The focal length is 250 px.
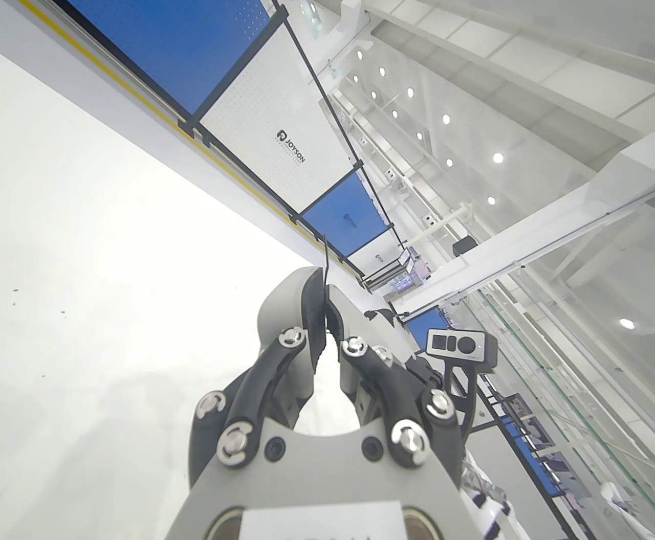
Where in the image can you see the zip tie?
(325, 252)

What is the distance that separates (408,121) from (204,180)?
484.6cm

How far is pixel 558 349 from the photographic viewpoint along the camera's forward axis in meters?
3.569

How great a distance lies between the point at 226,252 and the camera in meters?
0.402

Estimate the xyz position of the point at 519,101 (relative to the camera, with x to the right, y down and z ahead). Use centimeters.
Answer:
(252.0, -238.6, 287.5)

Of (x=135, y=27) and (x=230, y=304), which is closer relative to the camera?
(x=230, y=304)

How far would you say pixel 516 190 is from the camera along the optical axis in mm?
3323

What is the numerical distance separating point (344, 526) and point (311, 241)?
9.602 feet

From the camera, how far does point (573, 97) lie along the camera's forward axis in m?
2.203

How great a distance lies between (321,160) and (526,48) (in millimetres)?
2926

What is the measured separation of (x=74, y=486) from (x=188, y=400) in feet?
0.304

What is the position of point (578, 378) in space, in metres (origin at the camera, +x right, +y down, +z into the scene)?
(3.777, 1.367, 3.275)

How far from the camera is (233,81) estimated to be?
66.21 inches

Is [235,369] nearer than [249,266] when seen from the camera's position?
Yes

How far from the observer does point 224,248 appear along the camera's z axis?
40.1 cm

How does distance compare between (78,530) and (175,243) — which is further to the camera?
(175,243)

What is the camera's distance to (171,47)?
145.1 cm

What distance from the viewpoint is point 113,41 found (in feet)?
4.506
